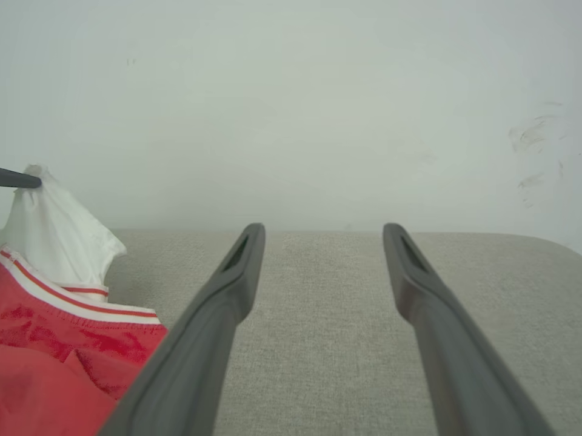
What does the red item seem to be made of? It seems to be made of fabric.
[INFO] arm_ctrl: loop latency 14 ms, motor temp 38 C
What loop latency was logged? 14 ms
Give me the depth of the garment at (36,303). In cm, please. 26.2
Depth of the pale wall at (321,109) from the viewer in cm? 53.8
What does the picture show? A robot gripper's open fingers face a grey surface and a pale wall, with red and white cloth at the left, part of it held up by a dark tip.
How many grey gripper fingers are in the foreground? There are two grey gripper fingers.
